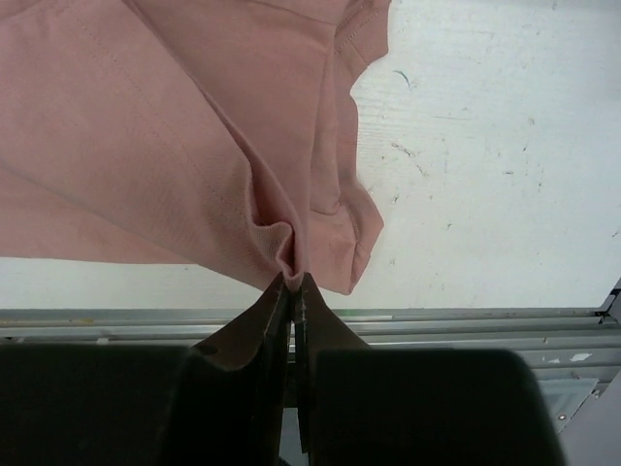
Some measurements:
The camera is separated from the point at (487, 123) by 24.8cm.
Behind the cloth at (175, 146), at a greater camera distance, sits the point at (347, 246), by 7.2cm.
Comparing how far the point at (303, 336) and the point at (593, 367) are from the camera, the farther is the point at (593, 367).
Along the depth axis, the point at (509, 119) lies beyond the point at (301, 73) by 4.2cm.
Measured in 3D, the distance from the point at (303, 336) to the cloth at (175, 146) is 13.7cm.
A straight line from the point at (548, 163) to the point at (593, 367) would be 27.9cm long.
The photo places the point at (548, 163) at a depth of 26.9cm.
